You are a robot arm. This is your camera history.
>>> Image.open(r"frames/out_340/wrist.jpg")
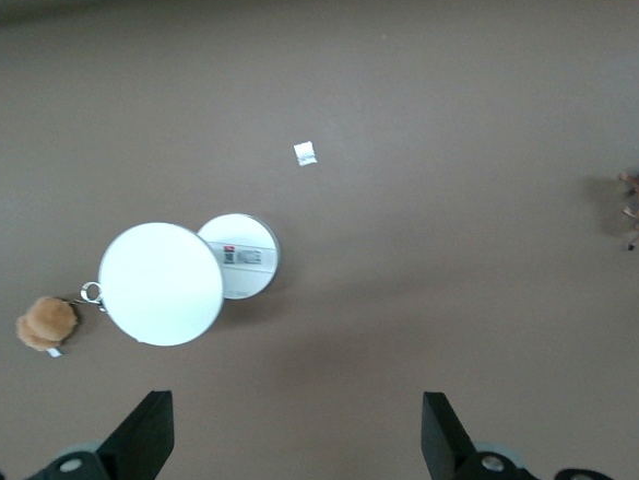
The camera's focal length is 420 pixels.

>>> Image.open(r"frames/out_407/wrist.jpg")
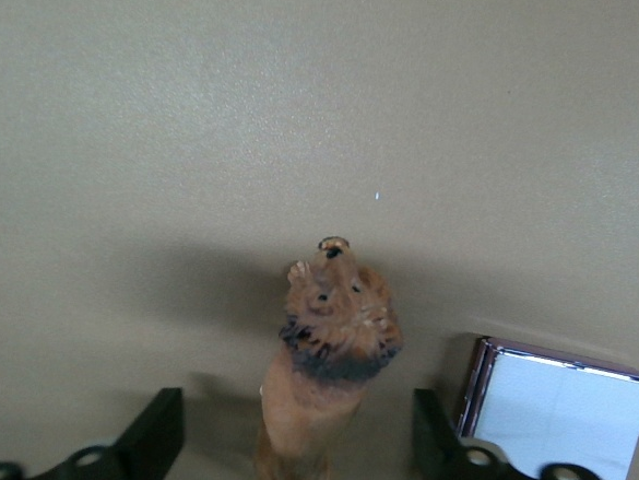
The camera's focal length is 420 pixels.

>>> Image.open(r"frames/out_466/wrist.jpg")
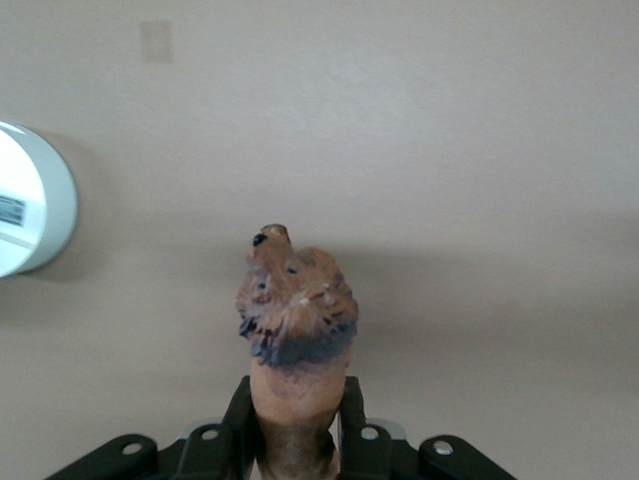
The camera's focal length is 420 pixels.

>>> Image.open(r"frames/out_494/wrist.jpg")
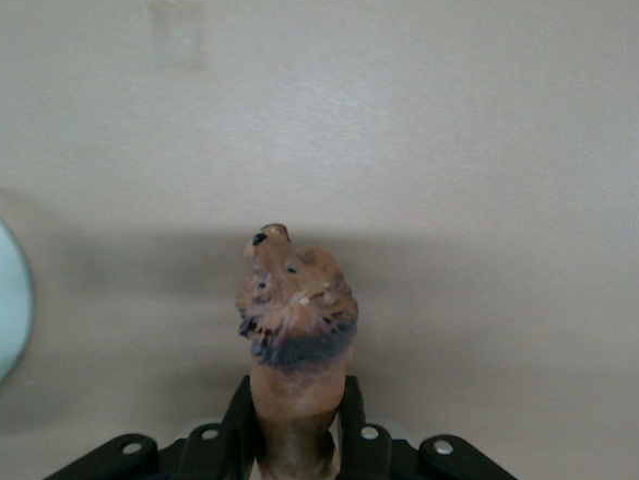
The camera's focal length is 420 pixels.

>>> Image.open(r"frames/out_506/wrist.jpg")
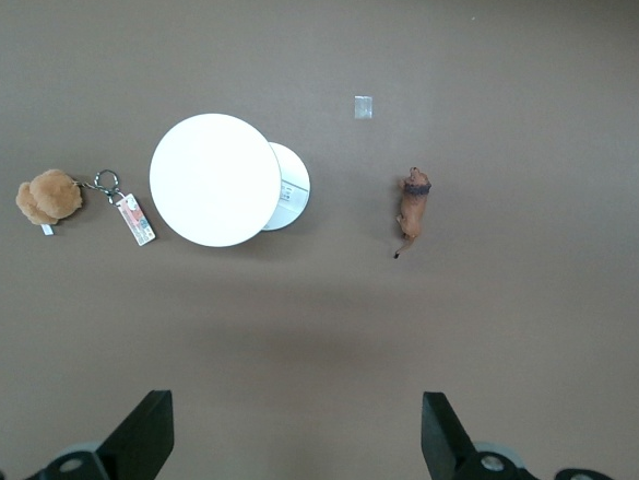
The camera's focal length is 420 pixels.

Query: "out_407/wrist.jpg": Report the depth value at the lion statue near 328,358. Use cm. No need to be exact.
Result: 11 cm
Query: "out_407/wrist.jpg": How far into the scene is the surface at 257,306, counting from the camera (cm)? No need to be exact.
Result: 17 cm
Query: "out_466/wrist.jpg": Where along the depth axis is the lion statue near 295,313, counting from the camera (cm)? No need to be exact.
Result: 10 cm
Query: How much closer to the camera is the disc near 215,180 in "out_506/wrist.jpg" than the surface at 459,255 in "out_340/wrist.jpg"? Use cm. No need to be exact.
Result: 23 cm
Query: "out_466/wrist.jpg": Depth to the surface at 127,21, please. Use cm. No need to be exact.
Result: 31 cm
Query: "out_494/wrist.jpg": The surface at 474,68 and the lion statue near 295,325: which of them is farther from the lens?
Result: the surface at 474,68
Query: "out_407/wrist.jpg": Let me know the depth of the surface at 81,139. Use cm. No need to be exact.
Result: 16 cm
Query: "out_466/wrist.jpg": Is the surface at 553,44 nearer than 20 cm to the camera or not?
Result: no
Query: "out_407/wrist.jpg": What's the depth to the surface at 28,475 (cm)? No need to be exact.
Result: 17 cm
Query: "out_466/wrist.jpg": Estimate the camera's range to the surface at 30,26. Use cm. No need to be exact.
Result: 31 cm
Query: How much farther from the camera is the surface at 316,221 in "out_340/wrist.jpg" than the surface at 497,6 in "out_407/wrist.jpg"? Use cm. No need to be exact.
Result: 44 cm
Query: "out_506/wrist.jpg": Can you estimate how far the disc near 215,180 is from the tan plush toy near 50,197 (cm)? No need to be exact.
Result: 31 cm
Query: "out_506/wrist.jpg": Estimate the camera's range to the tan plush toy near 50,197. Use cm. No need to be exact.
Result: 55 cm
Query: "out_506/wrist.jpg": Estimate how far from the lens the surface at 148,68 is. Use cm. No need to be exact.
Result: 57 cm
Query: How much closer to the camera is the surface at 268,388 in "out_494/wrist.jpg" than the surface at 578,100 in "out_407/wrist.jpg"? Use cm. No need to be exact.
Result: 6 cm
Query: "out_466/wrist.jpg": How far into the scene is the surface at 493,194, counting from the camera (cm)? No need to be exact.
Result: 31 cm
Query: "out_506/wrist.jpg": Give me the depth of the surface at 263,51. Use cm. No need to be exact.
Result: 57 cm
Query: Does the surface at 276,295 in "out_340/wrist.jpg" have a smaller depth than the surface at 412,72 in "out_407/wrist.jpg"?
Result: no
